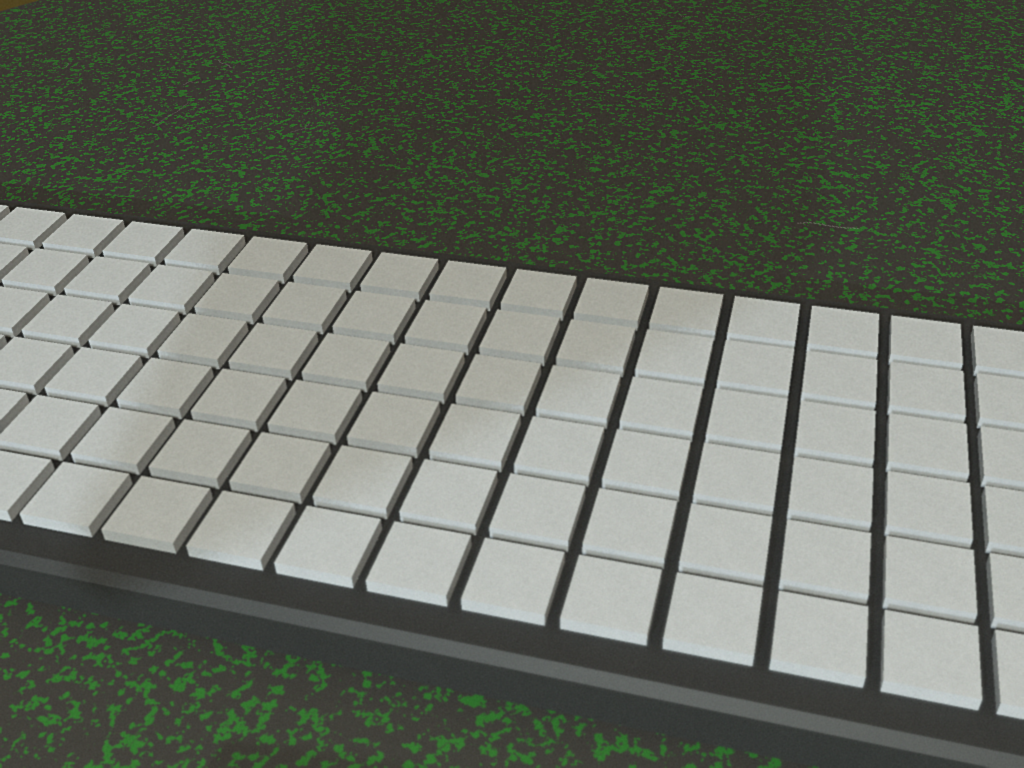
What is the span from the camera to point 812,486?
0.232 m

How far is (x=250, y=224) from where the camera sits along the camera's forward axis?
355 millimetres

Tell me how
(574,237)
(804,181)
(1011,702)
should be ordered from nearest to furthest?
(1011,702)
(574,237)
(804,181)

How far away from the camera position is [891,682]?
0.639 ft

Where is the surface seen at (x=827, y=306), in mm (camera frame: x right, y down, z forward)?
(80, -20, 287)

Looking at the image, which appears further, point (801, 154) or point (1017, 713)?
point (801, 154)

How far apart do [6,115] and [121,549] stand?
259mm

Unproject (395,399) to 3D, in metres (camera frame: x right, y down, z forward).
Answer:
(-0.027, 0.004, 0.258)

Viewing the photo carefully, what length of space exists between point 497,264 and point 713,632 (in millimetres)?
134

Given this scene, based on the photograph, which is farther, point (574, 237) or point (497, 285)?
point (574, 237)

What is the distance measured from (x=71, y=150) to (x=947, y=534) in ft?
1.042

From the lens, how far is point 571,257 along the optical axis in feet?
1.096

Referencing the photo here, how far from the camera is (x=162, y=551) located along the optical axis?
0.228 metres

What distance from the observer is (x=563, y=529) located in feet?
0.738

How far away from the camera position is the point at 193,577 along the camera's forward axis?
8.74 inches

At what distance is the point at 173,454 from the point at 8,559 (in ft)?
0.127

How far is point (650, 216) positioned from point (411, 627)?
0.181 metres

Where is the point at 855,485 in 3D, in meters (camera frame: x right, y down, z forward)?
(0.070, 0.021, 0.232)

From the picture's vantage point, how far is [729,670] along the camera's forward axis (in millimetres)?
201

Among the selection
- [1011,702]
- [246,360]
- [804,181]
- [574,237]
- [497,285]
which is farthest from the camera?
[804,181]

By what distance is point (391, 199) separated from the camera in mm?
364

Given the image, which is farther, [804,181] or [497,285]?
[804,181]

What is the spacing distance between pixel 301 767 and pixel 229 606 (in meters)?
0.034
